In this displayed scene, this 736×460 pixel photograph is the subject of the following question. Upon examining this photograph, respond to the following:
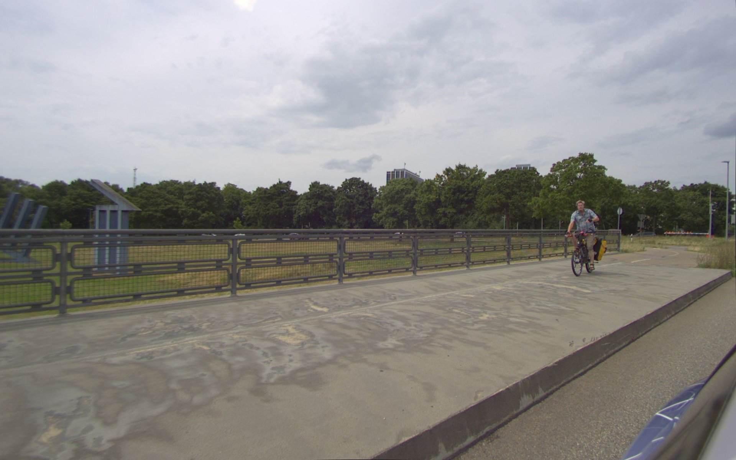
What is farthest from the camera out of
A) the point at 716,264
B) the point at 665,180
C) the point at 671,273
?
the point at 665,180

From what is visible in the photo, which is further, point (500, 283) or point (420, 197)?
point (420, 197)

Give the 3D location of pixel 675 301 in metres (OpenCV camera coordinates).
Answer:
(5.55, 1.29, 6.76)

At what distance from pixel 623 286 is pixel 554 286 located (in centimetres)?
152

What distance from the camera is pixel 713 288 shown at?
9106 millimetres

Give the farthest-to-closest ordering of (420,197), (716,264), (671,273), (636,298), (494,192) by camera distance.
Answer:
1. (420,197)
2. (494,192)
3. (716,264)
4. (671,273)
5. (636,298)

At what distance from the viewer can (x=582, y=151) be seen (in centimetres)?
4644

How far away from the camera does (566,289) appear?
7.52 m

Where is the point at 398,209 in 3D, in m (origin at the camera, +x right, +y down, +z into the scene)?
(6.62, -2.94, 70.09)

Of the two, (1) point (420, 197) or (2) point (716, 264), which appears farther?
(1) point (420, 197)

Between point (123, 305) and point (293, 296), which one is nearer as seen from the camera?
point (293, 296)

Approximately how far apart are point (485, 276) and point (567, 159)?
147 feet

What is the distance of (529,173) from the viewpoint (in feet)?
177

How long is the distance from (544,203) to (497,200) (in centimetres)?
795

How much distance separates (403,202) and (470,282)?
62893mm

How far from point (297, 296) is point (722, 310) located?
27595 mm

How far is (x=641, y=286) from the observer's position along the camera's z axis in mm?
8035

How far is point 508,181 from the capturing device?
54.7 m

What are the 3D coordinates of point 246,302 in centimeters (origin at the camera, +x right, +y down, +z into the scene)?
(-993, 627, 3237)

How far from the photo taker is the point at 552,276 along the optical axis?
9.21 m

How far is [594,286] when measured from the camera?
7.96m

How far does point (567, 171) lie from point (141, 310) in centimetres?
4722

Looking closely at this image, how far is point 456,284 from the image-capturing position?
793 centimetres
